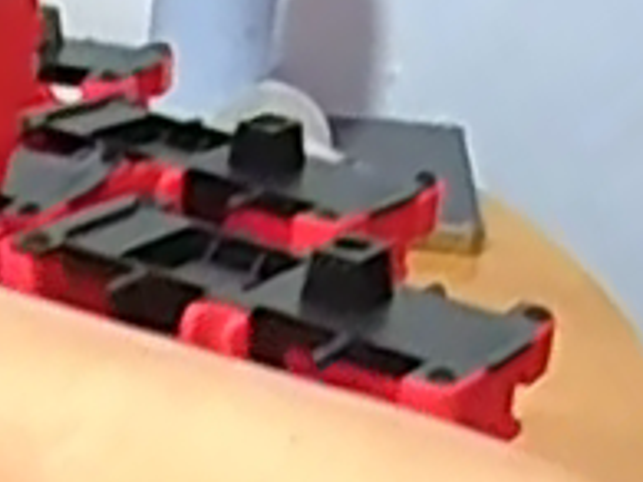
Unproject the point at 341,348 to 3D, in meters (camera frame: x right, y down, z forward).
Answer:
(0.005, 0.029, 0.507)

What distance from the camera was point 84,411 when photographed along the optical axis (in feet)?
0.839

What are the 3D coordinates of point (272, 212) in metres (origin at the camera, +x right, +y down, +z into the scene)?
(-0.016, -0.009, 0.612)

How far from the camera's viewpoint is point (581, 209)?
1130 mm

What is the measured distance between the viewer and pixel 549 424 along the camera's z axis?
75.9 cm

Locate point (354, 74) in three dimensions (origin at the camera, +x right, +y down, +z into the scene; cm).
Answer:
(2.0, -10.0, 111.6)

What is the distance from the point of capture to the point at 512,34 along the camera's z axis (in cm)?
112.2

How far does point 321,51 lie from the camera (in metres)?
1.111

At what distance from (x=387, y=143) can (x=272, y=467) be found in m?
0.756

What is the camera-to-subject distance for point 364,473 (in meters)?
0.245

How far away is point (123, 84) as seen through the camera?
0.729 m

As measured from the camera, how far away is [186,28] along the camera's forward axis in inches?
36.83

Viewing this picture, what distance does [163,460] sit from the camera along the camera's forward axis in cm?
24.9

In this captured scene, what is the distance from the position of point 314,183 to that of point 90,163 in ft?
0.279
